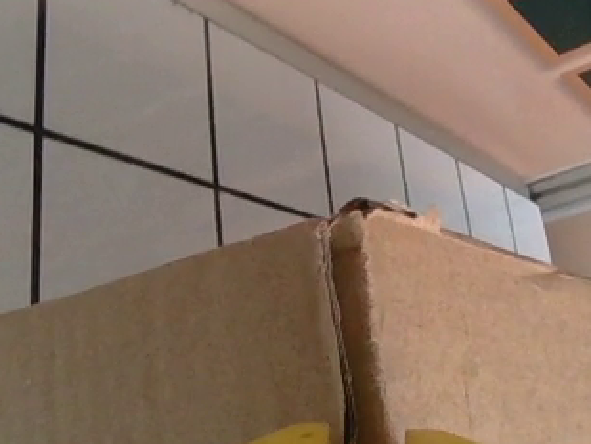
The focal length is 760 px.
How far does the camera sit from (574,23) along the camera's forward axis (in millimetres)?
529

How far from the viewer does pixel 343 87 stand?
51.4 cm

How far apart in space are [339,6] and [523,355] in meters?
0.378

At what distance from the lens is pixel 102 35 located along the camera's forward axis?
34.6cm

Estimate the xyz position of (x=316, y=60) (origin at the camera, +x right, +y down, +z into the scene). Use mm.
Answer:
(14, -107, 495)

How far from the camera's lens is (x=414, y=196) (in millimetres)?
555

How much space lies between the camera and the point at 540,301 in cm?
14.9

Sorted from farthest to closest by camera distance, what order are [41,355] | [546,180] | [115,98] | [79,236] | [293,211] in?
1. [546,180]
2. [293,211]
3. [115,98]
4. [79,236]
5. [41,355]

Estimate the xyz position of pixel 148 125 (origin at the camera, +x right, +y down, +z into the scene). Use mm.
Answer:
(-67, -45, 354)

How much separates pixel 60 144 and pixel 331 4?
0.227 metres

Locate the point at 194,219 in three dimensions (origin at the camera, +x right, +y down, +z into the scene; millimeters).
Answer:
(-47, -2, 362)

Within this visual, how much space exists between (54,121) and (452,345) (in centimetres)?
23.7

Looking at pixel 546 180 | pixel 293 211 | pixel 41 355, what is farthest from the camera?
pixel 546 180

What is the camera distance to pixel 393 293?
0.352ft

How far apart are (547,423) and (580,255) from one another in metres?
0.736

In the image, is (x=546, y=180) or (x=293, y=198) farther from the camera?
(x=546, y=180)

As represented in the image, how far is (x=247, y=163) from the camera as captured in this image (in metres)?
0.406

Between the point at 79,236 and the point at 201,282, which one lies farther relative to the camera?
the point at 79,236

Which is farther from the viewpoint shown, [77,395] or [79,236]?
[79,236]

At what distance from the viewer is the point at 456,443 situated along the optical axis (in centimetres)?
8.5

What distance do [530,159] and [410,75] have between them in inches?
10.31

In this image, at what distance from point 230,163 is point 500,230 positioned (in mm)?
360

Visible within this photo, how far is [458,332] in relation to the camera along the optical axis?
12.0 centimetres
